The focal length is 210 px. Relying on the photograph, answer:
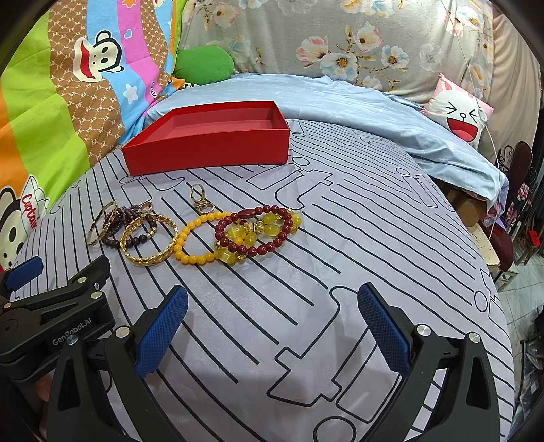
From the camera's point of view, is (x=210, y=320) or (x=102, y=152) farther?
(x=102, y=152)

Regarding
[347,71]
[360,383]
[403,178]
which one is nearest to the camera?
[360,383]

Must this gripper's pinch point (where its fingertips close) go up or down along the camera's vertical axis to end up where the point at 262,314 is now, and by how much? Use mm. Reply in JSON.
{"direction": "down", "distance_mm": 22}

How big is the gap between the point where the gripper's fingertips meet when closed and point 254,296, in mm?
25

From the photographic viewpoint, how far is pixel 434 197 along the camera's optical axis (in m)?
0.25

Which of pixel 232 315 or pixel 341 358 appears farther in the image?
pixel 232 315

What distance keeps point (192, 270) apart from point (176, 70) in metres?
1.10

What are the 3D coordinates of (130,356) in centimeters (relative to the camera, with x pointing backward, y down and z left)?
(-5.2, 4.6, 5.2)

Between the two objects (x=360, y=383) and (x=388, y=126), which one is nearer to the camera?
(x=360, y=383)

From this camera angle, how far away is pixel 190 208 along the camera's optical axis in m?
0.21

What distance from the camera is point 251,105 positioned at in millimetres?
417

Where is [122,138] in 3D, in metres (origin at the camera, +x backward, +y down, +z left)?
(-0.406, -0.233, 0.390)

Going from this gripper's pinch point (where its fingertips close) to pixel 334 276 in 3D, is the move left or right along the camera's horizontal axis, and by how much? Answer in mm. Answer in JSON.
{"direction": "right", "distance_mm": 47}

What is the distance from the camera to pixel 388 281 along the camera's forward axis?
153 mm

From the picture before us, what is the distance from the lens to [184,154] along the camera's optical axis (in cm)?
25.3

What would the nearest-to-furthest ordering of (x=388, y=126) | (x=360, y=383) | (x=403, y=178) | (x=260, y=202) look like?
(x=360, y=383)
(x=260, y=202)
(x=403, y=178)
(x=388, y=126)

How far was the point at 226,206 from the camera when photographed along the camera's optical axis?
0.22 metres

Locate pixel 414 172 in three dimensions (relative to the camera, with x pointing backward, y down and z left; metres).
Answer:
(-0.300, -0.098, -0.249)

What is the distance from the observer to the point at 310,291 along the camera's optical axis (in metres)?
0.15

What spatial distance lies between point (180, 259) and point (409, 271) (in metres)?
0.20

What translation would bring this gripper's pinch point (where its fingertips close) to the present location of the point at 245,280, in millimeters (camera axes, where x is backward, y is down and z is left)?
(-26, 3, 22)

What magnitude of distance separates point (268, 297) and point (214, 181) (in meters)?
0.17

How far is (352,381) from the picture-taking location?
3.89 inches

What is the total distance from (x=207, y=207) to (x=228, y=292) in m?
0.10

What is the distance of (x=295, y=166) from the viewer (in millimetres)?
279

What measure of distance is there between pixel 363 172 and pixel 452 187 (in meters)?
0.44

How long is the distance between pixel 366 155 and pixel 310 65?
1.01 metres
